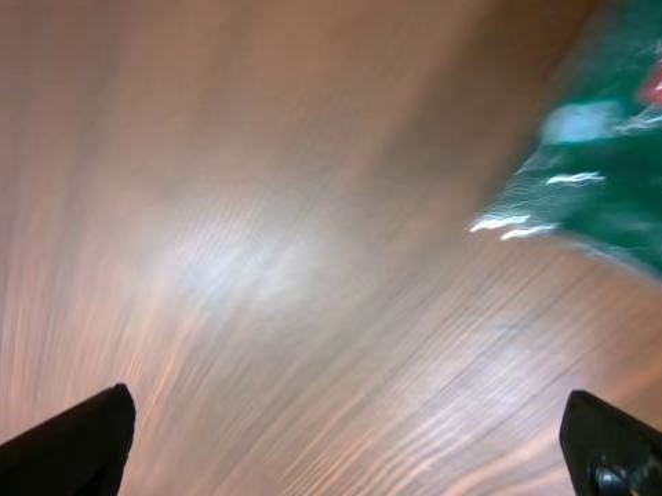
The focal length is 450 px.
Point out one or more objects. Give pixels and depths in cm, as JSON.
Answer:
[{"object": "packet", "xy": [661, 193], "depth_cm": 19.4}]

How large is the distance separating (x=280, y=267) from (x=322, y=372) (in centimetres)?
8.4

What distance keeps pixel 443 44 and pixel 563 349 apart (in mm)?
176

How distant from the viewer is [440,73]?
0.199 metres

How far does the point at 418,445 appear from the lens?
316 millimetres

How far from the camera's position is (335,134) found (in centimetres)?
22.6

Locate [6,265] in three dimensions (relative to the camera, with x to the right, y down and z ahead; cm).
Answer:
(-25.0, 1.3, 35.1)

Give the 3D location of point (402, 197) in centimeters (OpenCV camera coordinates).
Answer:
(3.7, -2.6, 23.2)

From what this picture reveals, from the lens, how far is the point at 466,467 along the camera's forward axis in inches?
12.36

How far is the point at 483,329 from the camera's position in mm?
256

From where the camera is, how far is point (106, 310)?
0.343 m

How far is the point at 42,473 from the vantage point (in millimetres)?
70

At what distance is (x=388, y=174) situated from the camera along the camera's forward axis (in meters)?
0.228

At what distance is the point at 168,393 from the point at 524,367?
0.275 metres

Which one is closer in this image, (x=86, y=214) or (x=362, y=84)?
(x=362, y=84)

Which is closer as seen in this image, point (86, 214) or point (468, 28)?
point (468, 28)

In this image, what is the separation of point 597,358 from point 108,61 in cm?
31.5
